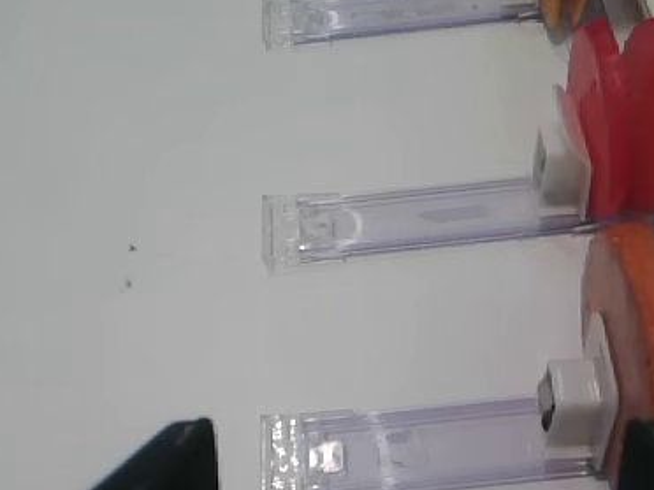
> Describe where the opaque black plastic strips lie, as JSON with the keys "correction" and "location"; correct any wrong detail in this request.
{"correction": "the plastic strips are clear, not opaque black", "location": "on the white surface, running sideways one above another"}
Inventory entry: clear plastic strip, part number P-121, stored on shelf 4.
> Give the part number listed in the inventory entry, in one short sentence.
The part number is P-121.
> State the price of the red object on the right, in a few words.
Can't tell from the photo.
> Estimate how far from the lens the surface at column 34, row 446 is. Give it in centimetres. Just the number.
35.4
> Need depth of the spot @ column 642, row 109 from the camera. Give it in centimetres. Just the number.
32.2
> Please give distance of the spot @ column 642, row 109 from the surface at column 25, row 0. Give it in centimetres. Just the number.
37.5
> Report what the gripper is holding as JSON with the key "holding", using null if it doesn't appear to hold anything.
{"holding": null}
